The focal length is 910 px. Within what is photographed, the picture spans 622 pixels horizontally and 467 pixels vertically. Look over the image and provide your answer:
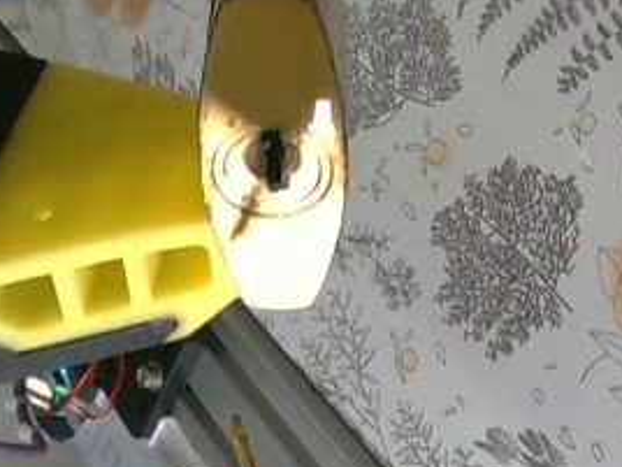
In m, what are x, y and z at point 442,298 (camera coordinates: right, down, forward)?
(0.044, 0.022, 0.308)

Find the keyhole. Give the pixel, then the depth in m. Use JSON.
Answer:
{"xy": [270, 156], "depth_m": 0.107}

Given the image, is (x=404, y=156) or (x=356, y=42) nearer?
(x=404, y=156)

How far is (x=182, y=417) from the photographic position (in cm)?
41.0

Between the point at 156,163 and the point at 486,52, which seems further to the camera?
the point at 486,52

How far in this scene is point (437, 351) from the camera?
30.6 cm

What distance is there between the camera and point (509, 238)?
0.951 ft

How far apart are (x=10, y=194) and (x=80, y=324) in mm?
23

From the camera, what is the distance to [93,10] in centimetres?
50.0

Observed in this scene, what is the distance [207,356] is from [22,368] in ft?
0.847

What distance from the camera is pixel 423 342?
311 millimetres

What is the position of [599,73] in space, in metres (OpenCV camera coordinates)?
(0.086, -0.047, 0.271)

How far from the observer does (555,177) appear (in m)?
0.279

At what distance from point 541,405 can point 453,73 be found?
115 millimetres

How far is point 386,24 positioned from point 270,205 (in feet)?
0.782

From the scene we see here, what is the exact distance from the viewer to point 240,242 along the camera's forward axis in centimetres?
11.6

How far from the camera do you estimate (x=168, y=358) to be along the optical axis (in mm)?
404

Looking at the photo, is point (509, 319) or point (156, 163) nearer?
point (156, 163)
